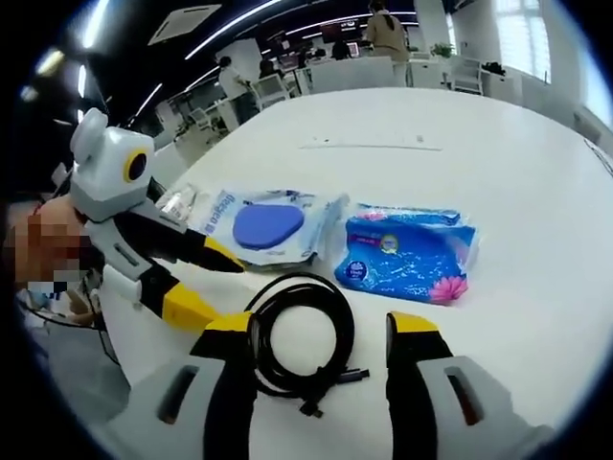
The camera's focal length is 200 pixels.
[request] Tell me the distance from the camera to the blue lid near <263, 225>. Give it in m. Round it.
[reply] 0.26 m.
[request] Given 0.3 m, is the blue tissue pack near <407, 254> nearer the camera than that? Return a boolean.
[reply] True
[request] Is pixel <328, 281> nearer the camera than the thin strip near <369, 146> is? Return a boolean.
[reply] True
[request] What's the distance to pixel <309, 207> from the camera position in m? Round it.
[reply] 0.26 m.
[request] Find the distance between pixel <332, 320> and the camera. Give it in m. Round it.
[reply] 0.17 m.
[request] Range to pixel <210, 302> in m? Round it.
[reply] 0.21 m.
